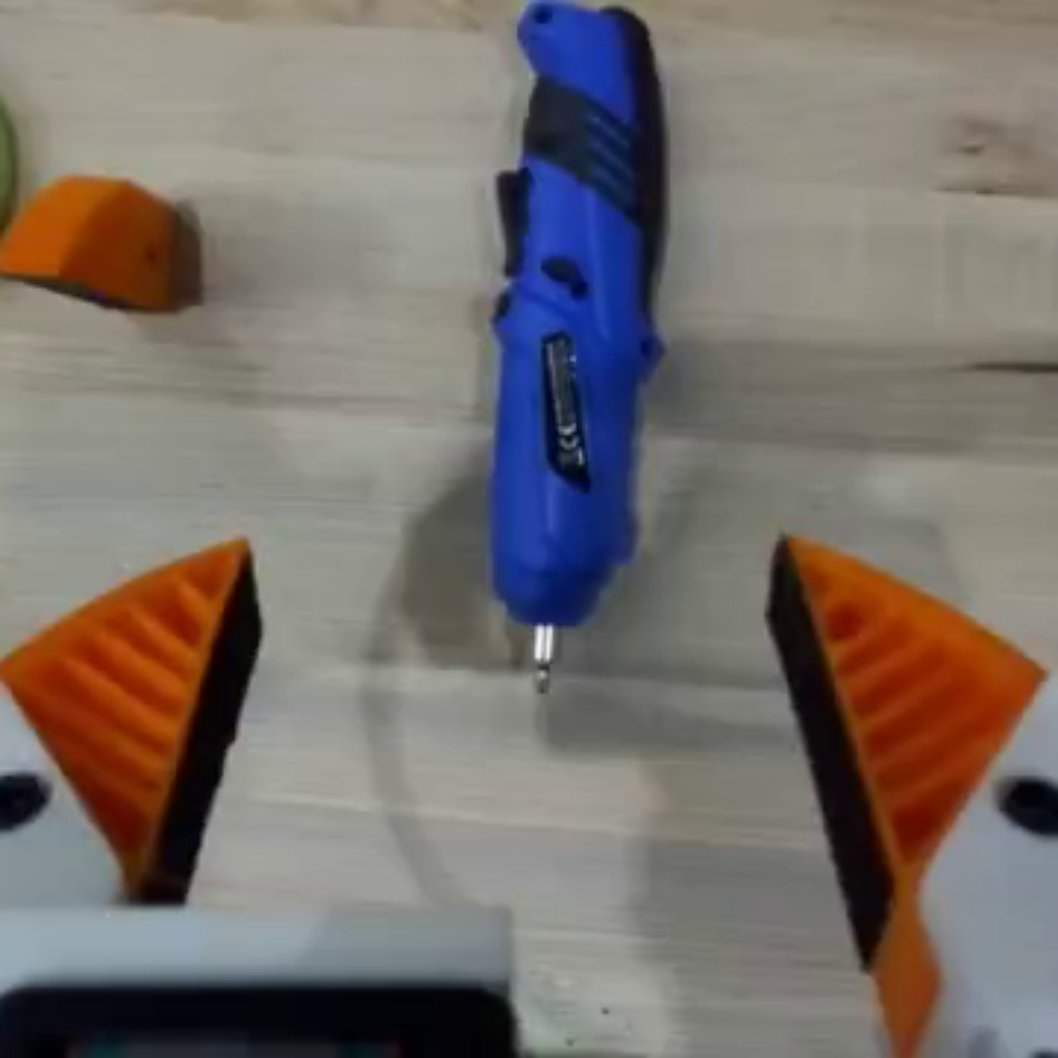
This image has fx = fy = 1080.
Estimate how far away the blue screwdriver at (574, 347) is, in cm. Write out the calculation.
Actual span ≈ 5.3 cm
Edges: (497, 344), (658, 351)
Apparent span = √((658 − 497)² + (351 − 344)²) = 161 px
Depth = focal length × actual span / apparent span = 1080 × 5.3 / 161 = 35.6 cm
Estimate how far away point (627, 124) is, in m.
0.341
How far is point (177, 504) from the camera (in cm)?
39.4
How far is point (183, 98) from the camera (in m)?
0.384
